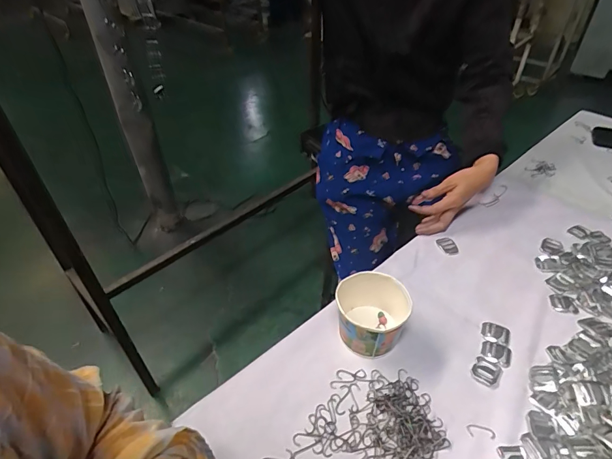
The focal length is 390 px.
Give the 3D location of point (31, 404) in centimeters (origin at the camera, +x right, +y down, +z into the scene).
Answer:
(-17.0, 10.8, 23.8)

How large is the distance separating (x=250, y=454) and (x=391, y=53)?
811 millimetres

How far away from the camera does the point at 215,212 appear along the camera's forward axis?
206.1cm

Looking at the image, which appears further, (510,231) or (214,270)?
(214,270)

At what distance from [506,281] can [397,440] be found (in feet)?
1.024

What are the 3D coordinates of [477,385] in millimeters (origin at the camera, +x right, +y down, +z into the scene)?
(211, 192, 474)

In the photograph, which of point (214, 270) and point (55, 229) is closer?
point (55, 229)

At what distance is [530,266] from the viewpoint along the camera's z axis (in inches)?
24.34

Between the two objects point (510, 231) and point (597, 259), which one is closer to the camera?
point (597, 259)

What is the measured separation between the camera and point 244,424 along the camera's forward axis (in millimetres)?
448

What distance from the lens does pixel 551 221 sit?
27.28 inches

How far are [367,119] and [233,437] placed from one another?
78.4cm

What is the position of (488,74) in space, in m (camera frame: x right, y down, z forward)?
(0.358, -0.305, 0.757)

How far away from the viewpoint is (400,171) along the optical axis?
947 mm

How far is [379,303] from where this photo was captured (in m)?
0.553

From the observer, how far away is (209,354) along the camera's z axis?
1.402m

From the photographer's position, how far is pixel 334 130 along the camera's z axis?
39.07 inches

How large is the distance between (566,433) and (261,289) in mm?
1335

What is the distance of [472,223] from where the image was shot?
2.301ft

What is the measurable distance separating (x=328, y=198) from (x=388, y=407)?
23.63 inches

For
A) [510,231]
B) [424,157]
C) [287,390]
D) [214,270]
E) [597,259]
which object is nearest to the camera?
[287,390]

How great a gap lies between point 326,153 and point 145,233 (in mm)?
1304

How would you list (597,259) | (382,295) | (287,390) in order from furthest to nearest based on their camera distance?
(597,259)
(382,295)
(287,390)
